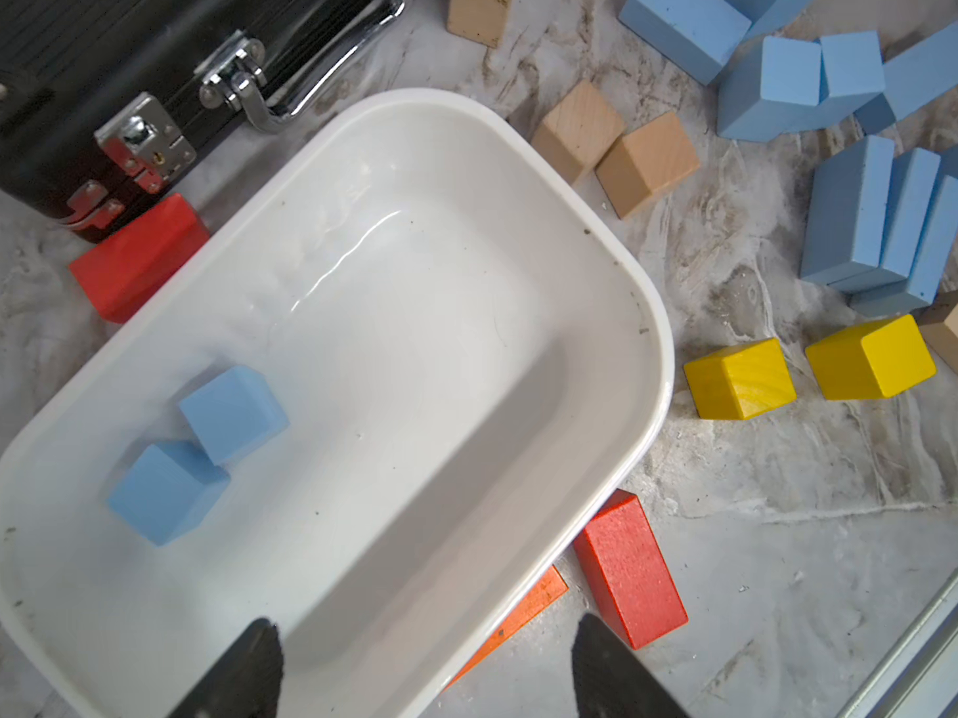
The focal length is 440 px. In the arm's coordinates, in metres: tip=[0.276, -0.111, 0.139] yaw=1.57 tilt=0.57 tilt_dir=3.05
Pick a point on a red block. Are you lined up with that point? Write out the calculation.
Red block: pixel (616, 546)
Spot straight below the gripper: (412, 519)
Gap right in the picture ≈ 0.091 m
Gap up in the picture ≈ -0.008 m
Picture right, in the arm's axes = (cos(yaw), sin(yaw)) = (cos(1.57), sin(1.57)) = (0.001, 1.000)
Picture up, in the arm's axes = (-sin(yaw), cos(yaw)) = (-1.000, 0.001)
Move = gap right * picture right + gap up * picture up = 0.091 * (0.001, 1.000) + (-0.008) * (-1.000, 0.001) = (0.008, 0.091) m
Target = tip + move = (0.276, -0.111) + (0.008, 0.091) = (0.284, -0.020) m
Distance to move = sqrt(0.008^2 + 0.091^2) = 0.091 m
Lined up (within 0.02 m)? 0.091 >= 0.02, so no
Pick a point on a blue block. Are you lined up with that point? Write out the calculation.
Blue block: pixel (940, 62)
Spot straight below the gripper: (412, 519)
Gap right in the picture ≈ 0.284 m
Gap up in the picture ≈ 0.225 m
Picture right, in the arm's axes = (cos(yaw), sin(yaw)) = (cos(1.57), sin(1.57)) = (0.001, 1.000)
Picture up, in the arm's axes = (-sin(yaw), cos(yaw)) = (-1.000, 0.001)
Move = gap right * picture right + gap up * picture up = 0.284 * (0.001, 1.000) + 0.225 * (-1.000, 0.001) = (-0.225, 0.284) m
Target = tip + move = (0.276, -0.111) + (-0.225, 0.284) = (0.051, 0.173) m
Distance to move = sqrt((-0.225)^2 + 0.284^2) = 0.362 m
Lined up (within 0.02 m)? 0.362 >= 0.02, so no
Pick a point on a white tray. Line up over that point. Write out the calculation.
White tray: pixel (445, 316)
Spot straight below the gripper: (412, 519)
Gap right in the picture ≈ 0.016 m
Gap up in the picture ≈ 0.094 m
Picture right, in the arm's axes = (cos(yaw), sin(yaw)) = (cos(1.57), sin(1.57)) = (0.001, 1.000)
Picture up, in the arm's axes = (-sin(yaw), cos(yaw)) = (-1.000, 0.001)
Move = gap right * picture right + gap up * picture up = 0.016 * (0.001, 1.000) + 0.094 * (-1.000, 0.001) = (-0.094, 0.016) m
Target = tip + move = (0.276, -0.111) + (-0.094, 0.016) = (0.182, -0.095) m
Distance to move = sqrt((-0.094)^2 + 0.016^2) = 0.095 m
Lined up to begin with (within 0.02 m)? 0.095 >= 0.02, so no
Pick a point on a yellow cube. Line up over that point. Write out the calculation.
Yellow cube: pixel (739, 379)
Spot straight below the gripper: (412, 519)
Gap right in the picture ≈ 0.152 m
Gap up in the picture ≈ 0.062 m
Picture right, in the arm's axes = (cos(yaw), sin(yaw)) = (cos(1.57), sin(1.57)) = (0.001, 1.000)
Picture up, in the arm's axes = (-sin(yaw), cos(yaw)) = (-1.000, 0.001)
Move = gap right * picture right + gap up * picture up = 0.152 * (0.001, 1.000) + 0.062 * (-1.000, 0.001) = (-0.062, 0.152) m
Target = tip + move = (0.276, -0.111) + (-0.062, 0.152) = (0.214, 0.041) m
Distance to move = sqrt((-0.062)^2 + 0.152^2) = 0.164 m
Lined up to begin with (within 0.02 m)? 0.164 >= 0.02, so no
